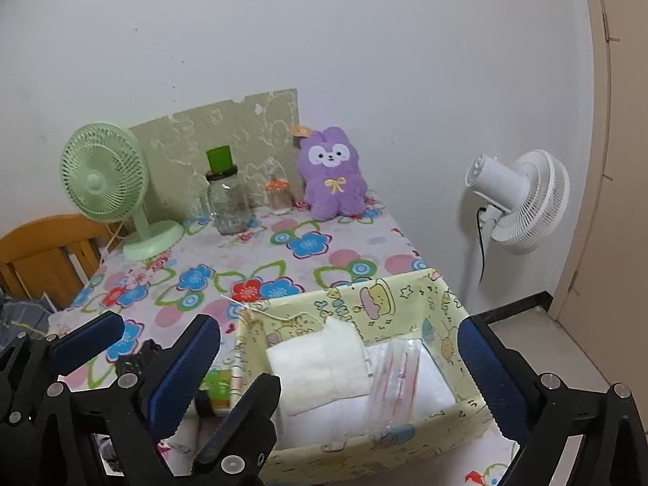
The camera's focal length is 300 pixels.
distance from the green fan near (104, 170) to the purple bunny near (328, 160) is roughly 47.1 centimeters
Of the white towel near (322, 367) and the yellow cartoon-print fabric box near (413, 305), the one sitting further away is the yellow cartoon-print fabric box.
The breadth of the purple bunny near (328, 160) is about 12.1 centimeters.
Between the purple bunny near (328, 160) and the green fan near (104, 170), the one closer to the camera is the green fan.
